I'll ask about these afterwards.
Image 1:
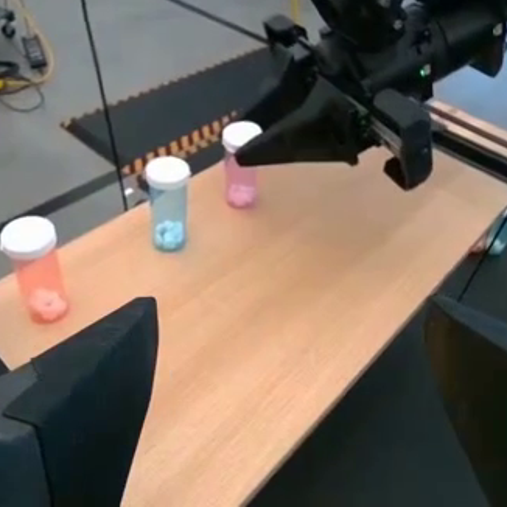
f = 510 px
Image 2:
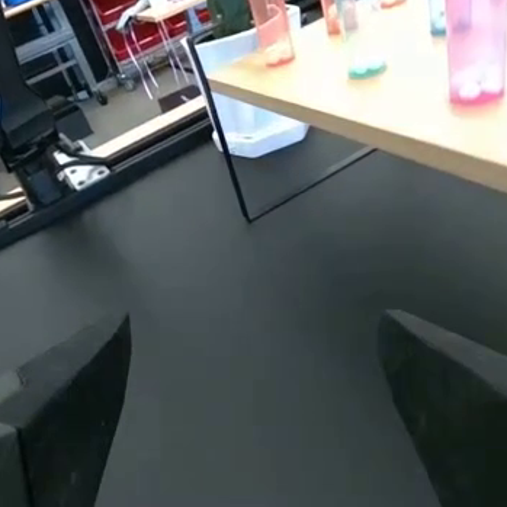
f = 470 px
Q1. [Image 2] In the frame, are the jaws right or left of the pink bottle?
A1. left

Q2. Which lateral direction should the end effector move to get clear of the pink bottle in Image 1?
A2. right

